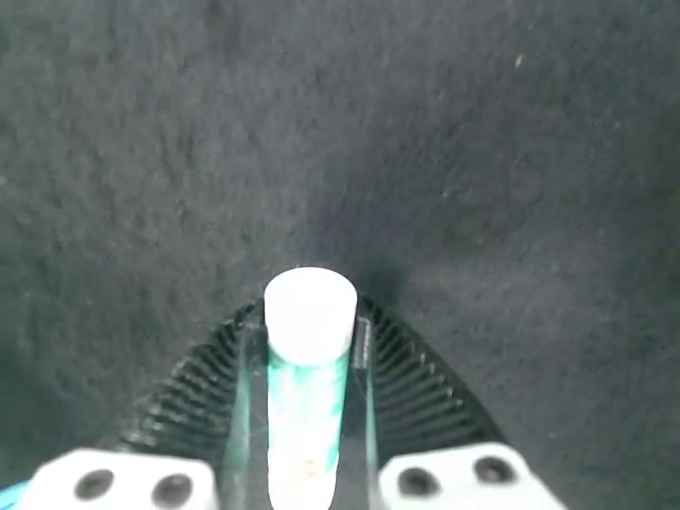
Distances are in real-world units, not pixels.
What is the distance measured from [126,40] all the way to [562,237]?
0.407 feet

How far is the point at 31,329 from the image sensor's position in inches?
6.07

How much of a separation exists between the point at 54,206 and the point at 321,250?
7.7 centimetres

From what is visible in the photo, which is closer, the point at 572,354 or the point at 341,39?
the point at 341,39

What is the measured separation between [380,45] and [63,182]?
9.4cm

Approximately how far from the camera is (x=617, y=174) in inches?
4.92

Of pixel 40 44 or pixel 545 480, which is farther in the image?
pixel 545 480

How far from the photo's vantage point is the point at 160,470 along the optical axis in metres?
0.08

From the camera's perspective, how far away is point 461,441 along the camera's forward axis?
8.4 centimetres

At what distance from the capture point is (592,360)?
0.15 metres

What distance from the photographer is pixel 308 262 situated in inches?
5.51

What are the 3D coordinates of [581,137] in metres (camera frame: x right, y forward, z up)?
(0.062, 0.122, 0.028)

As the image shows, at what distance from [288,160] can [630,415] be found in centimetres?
13.4

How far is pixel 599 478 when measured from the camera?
6.51 inches

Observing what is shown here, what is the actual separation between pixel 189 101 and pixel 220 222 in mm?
33

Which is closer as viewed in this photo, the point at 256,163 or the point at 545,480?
the point at 256,163

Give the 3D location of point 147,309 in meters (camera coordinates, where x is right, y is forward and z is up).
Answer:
(-0.058, 0.149, -0.019)

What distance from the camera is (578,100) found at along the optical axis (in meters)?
0.12

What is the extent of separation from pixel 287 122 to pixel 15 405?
0.451 feet

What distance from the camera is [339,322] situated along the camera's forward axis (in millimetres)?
114

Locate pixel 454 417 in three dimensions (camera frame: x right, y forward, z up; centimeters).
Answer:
(2.2, 9.0, -3.1)
